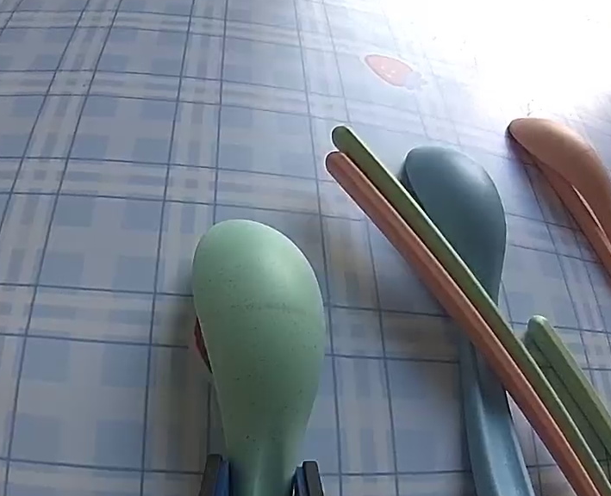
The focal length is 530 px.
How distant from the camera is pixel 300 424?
0.119 meters

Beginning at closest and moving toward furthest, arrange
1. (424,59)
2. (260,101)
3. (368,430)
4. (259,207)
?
(368,430)
(259,207)
(260,101)
(424,59)

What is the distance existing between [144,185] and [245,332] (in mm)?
72

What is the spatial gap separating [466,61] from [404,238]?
0.161 meters

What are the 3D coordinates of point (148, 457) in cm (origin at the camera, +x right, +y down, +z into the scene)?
(-3.8, 5.1, 11.9)

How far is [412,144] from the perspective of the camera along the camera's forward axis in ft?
0.699

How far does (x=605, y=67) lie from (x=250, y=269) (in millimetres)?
363

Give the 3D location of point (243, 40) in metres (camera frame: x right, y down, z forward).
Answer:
(-0.026, -0.095, 0.227)

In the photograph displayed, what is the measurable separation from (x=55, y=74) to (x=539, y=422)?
0.213 metres

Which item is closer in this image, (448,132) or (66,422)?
(66,422)

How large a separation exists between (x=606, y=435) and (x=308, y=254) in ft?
0.396

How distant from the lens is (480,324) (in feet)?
0.500

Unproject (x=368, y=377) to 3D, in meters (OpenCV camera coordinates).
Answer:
(0.018, 0.037, 0.147)

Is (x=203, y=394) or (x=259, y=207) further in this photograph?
(x=259, y=207)

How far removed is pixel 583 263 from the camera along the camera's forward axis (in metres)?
0.204

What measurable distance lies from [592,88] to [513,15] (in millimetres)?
78

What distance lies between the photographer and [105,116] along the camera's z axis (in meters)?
0.180

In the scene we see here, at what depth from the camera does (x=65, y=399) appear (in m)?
0.121

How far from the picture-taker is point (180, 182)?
6.69 inches

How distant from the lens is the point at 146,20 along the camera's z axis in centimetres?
22.1

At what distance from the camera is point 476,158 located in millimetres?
220

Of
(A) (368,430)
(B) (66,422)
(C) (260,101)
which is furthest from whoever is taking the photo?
(C) (260,101)
